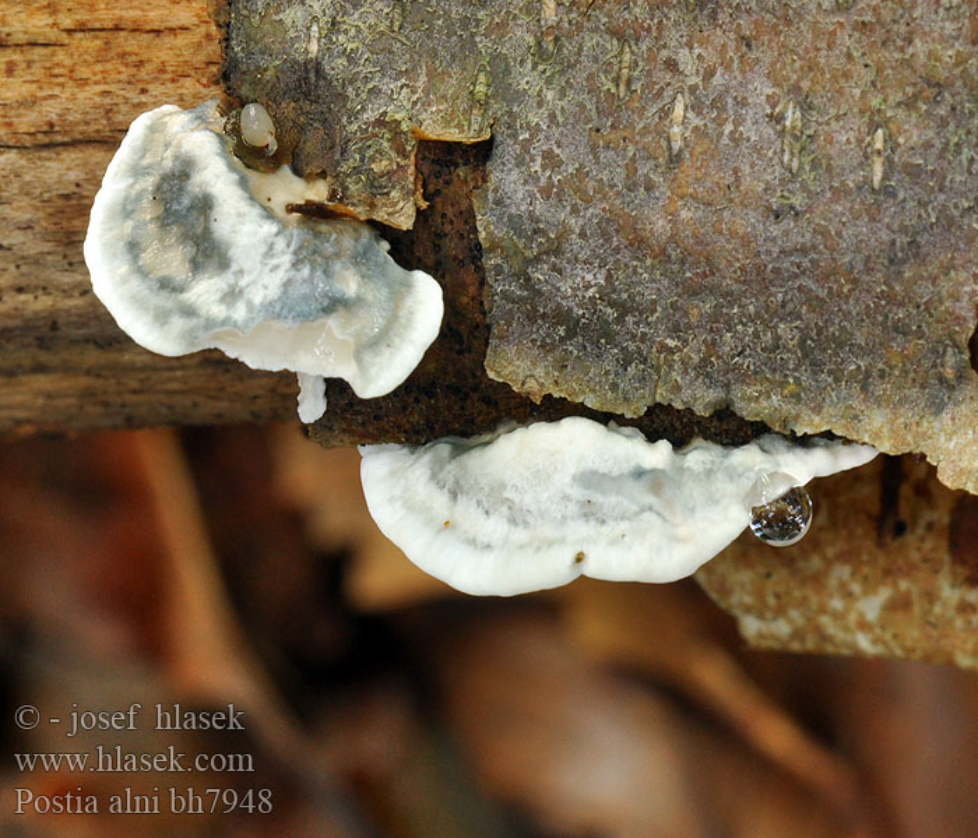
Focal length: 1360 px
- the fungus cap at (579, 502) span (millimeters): 30
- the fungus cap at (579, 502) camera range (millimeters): 81
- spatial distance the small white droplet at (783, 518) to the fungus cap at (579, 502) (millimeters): 14
